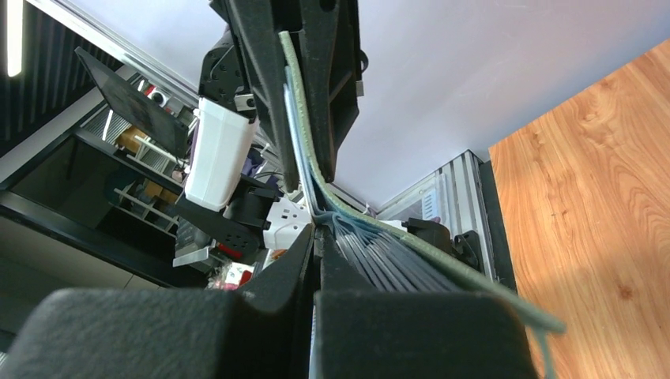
the spot at pixel <111, 198> z distance from camera (mm): 4146
the spot at pixel <596, 244> z distance from camera (mm): 412
the spot at pixel <282, 128> z distance from camera (mm): 145
the spot at pixel <475, 212> z distance from camera (mm): 607
